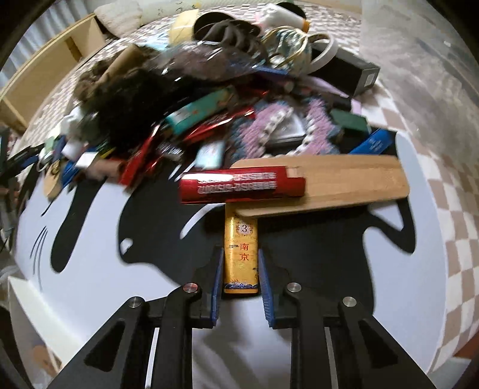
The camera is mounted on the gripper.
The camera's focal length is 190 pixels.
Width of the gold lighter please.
22 millimeters
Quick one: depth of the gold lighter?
113 millimeters
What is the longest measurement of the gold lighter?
50 millimeters
